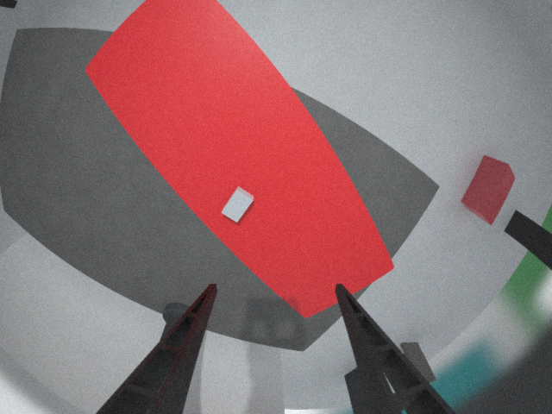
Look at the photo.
quick q: the surface at 254,237 farther from cam than the surface at 377,287?
No

Which is closer to where the photo was taken from, the surface at 171,3 or the surface at 216,272?
surface at 171,3

Compute the depth of the block at 237,204 in camera coordinates. I need it in cm. Roughly is fine. Digits only.
31

The surface at 128,348 is it farther from camera than the surface at 220,244?
Yes

So how far is the block at 237,204 from the surface at 171,3 in cm? Roughly is fine. Digits only.
33

What's the distance to the surface at 190,404 from the camera position in cm? Roughly is fine. Digits only.
37

What distance separates the surface at 216,272 from the surface at 377,287 in cm? Roughly is fine. Digits only.
171

How far do you reckon the surface at 190,404 is from the surface at 254,237 in cm? Roughly is fine. Digits only.
49

